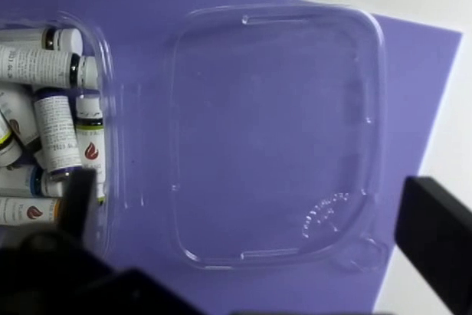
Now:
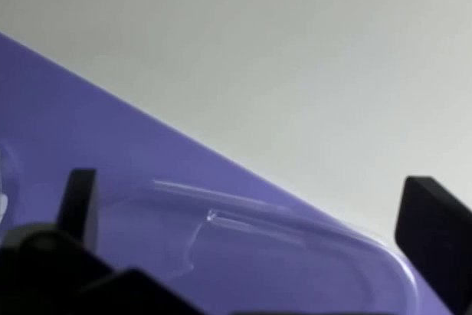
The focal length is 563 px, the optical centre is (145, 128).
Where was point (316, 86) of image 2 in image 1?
out of view
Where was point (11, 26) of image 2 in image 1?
out of view
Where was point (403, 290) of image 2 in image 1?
[378, 33]
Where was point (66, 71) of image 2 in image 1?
out of view
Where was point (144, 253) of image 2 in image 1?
[204, 69]
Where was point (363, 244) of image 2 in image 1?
[346, 13]
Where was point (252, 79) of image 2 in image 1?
out of view
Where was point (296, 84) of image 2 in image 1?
out of view
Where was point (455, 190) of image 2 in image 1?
out of view
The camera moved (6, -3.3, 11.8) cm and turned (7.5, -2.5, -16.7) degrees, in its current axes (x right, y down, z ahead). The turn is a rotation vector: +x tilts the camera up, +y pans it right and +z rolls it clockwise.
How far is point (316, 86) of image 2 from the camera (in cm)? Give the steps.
Same point in image 1: out of view, so can't triangulate
Depth ~ 24.1 cm
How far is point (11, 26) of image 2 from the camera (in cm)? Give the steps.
Same point in image 1: out of view, so can't triangulate
Depth ~ 28.6 cm
